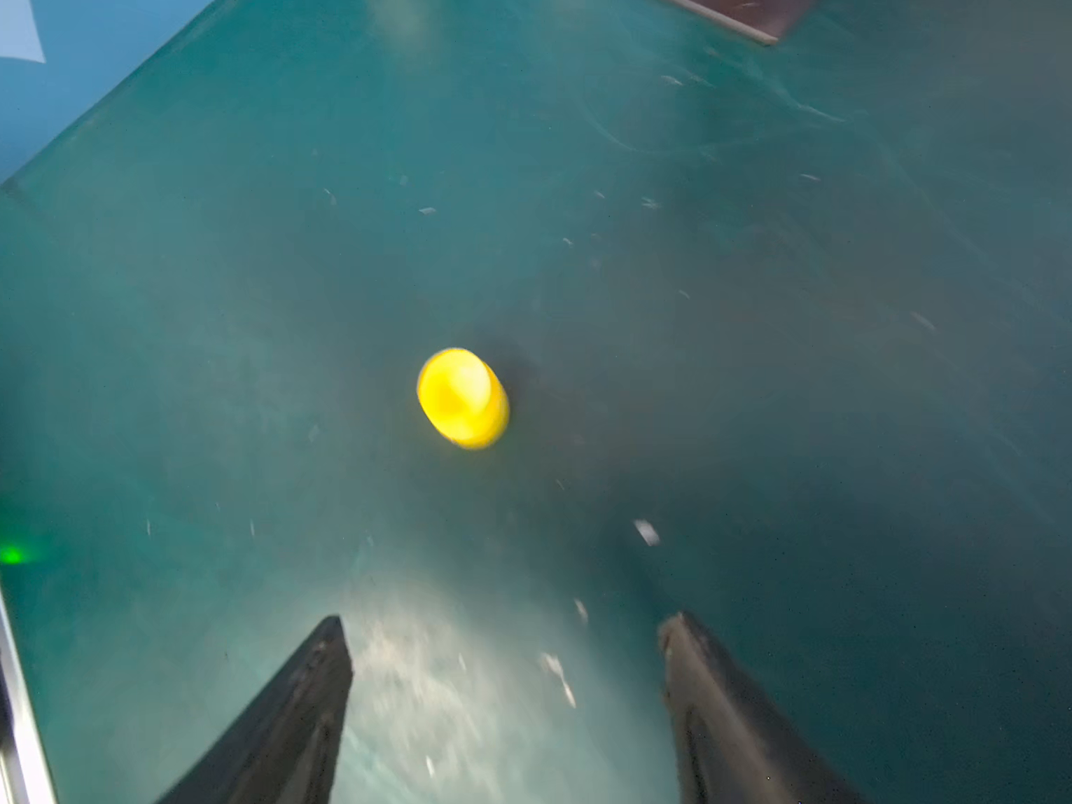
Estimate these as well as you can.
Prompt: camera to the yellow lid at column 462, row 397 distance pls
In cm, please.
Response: 19 centimeters

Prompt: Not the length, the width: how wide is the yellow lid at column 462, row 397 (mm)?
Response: 31 millimeters

